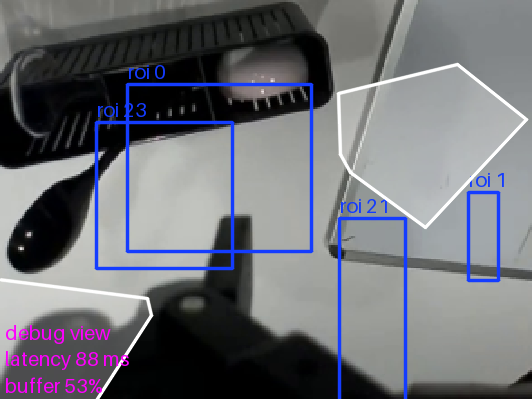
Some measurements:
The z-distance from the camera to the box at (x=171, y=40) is 523 millimetres.
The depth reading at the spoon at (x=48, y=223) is 444 millimetres.
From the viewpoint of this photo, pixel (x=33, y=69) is 509 millimetres away.
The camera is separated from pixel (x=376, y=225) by 719 millimetres.
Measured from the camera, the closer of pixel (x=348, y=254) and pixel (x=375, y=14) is pixel (x=375, y=14).
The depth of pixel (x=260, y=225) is 704 millimetres.
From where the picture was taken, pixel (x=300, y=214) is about 701 millimetres away.
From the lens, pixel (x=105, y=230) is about 685 millimetres away.
